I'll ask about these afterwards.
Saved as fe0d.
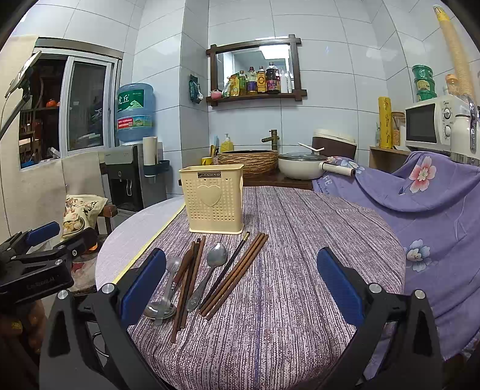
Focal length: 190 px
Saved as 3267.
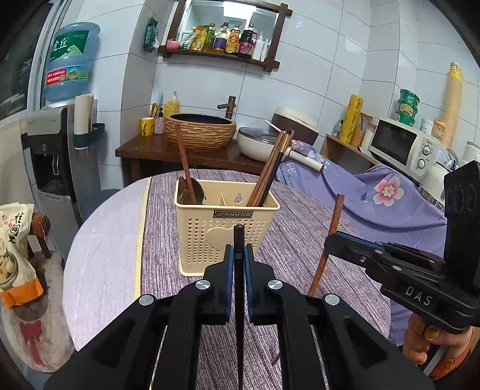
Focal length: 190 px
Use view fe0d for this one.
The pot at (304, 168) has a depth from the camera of 91.2 cm.
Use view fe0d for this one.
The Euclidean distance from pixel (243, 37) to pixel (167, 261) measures 167.3 cm.
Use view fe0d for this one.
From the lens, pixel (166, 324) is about 18.6 cm away.
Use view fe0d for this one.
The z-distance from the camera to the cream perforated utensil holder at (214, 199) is 41.7 cm.
